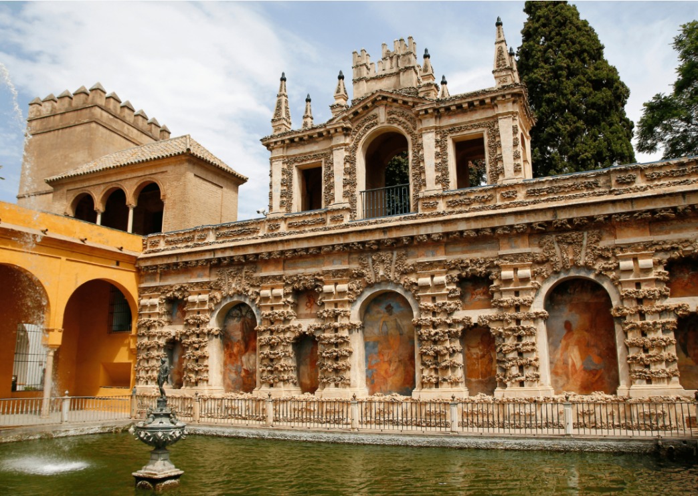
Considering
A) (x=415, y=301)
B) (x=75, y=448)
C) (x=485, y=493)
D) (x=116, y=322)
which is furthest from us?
(x=116, y=322)

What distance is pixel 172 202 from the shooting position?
26.6 metres

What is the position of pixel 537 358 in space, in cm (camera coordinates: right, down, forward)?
(556, 326, 1705)

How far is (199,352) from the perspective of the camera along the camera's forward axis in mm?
22391

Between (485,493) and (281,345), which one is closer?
(485,493)

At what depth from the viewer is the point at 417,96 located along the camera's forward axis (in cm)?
2170

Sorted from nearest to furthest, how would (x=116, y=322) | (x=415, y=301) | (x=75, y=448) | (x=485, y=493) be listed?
(x=485, y=493)
(x=75, y=448)
(x=415, y=301)
(x=116, y=322)

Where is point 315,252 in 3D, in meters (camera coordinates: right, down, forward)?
(-1.21, 0.16, 21.00)

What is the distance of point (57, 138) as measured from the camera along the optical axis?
34.3 metres

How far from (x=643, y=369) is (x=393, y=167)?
71.5 feet

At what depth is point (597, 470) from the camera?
38.3 feet

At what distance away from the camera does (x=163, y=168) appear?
2712cm

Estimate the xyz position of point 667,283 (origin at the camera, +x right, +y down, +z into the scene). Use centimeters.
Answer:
(898, 99, 1631)

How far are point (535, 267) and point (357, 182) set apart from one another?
301 inches

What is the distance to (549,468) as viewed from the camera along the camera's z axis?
1208 centimetres

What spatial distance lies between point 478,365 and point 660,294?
18.6 ft

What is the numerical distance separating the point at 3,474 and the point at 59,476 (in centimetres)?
127

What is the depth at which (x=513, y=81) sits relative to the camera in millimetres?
20297

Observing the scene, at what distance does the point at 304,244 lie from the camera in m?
21.1

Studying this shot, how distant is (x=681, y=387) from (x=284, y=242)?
13.3 m

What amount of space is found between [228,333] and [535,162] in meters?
17.0

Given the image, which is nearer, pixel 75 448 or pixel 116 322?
pixel 75 448
